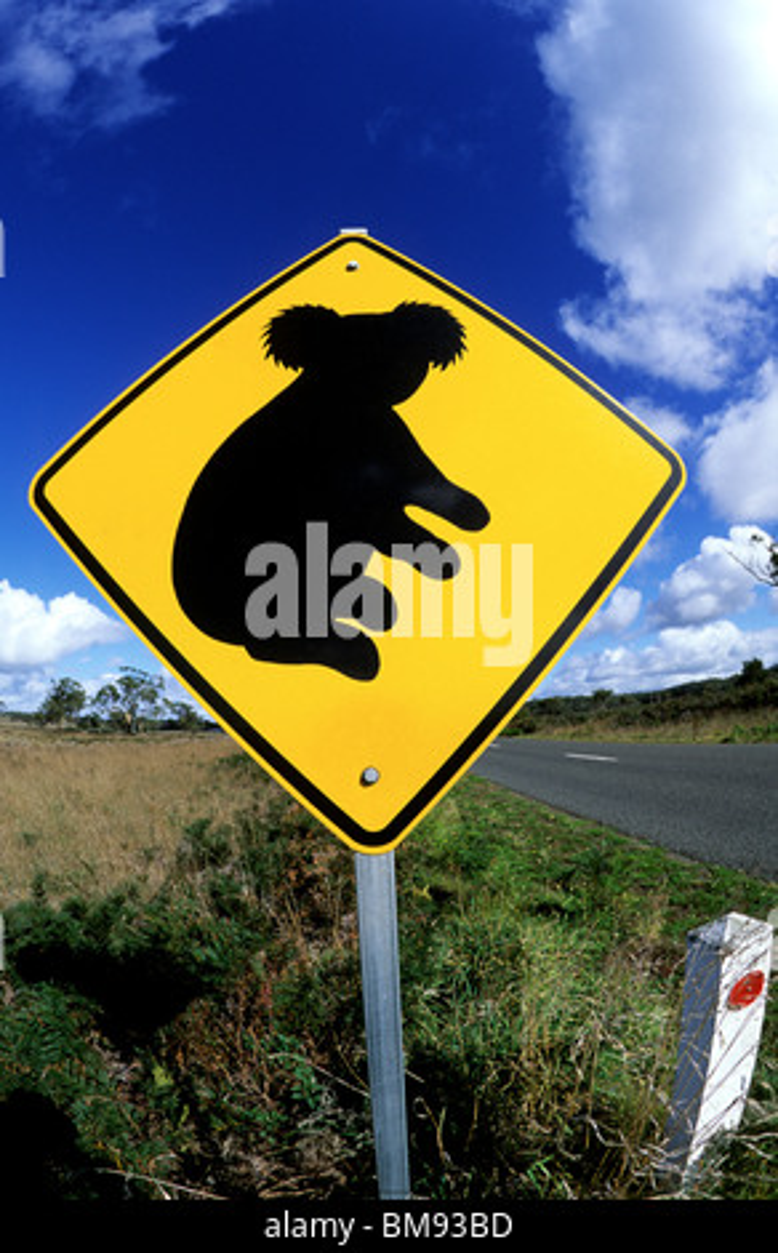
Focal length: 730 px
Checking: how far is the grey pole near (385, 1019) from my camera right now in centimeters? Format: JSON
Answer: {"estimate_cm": 96.8}
